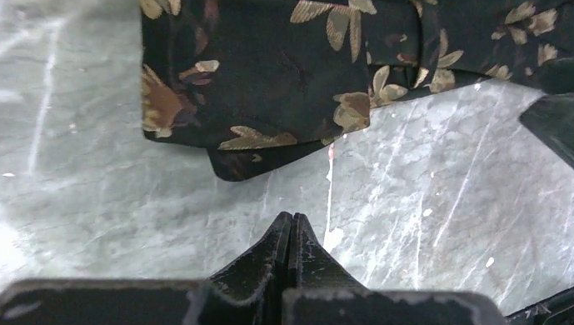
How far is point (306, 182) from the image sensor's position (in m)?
0.205

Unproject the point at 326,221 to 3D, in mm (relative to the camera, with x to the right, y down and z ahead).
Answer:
(24, 36, 217)

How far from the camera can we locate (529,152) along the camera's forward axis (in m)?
0.289

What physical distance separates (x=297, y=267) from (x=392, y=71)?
148 mm

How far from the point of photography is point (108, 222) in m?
0.165

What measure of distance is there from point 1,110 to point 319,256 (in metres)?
0.132

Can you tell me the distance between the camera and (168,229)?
17.8 centimetres

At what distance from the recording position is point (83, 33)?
0.477 feet

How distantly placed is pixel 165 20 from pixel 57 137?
2.91 inches

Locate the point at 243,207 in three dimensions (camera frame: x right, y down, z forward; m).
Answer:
(-0.023, 0.024, 0.192)

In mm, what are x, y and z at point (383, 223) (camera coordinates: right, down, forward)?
(66, 41, 238)

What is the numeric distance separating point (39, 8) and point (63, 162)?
0.058 meters

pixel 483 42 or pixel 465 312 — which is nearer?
pixel 465 312

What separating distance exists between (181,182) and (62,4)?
8.3cm

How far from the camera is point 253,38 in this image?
0.378ft

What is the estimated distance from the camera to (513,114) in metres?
0.269

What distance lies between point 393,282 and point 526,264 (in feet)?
0.573

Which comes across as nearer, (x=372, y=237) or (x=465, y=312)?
(x=465, y=312)

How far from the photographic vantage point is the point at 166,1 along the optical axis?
0.368 feet

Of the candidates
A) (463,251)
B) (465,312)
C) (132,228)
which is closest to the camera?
(465,312)

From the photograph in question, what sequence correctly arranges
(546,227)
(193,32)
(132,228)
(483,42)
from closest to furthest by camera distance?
(193,32) → (132,228) → (483,42) → (546,227)

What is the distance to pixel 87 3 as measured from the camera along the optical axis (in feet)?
0.471

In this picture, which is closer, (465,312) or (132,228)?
(465,312)
